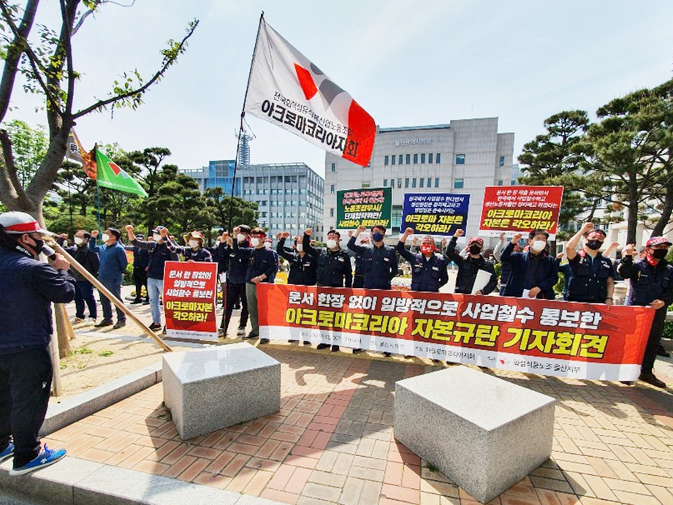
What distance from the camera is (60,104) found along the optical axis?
14.8ft

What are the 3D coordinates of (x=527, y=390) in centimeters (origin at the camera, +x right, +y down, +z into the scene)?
(178, 129, 315)

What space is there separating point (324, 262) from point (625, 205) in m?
20.8

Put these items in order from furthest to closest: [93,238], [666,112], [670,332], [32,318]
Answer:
[666,112]
[93,238]
[670,332]
[32,318]

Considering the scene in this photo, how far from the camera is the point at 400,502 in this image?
2.46 m

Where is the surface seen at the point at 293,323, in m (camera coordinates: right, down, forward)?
(-0.79, 1.28, 5.94)

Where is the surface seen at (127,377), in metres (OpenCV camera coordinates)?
(-2.66, 1.59, 4.07)

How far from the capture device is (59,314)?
15.7 ft

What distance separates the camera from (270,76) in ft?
17.3

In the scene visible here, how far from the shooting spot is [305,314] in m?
5.87

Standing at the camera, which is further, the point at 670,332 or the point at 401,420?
the point at 670,332

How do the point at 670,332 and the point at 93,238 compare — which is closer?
the point at 670,332

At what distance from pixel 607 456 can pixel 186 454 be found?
3856 millimetres

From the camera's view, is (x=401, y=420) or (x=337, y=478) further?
(x=401, y=420)

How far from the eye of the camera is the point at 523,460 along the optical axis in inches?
108

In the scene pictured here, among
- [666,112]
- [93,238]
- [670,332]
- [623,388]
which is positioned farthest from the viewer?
[666,112]

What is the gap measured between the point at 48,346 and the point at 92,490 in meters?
1.16

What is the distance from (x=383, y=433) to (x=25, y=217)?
150 inches

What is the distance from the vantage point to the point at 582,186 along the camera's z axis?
18.6m

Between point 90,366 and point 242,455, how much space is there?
321 centimetres

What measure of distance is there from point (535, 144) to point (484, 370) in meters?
31.6

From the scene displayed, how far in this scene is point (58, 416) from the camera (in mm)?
3167

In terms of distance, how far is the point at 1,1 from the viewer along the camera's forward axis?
370cm
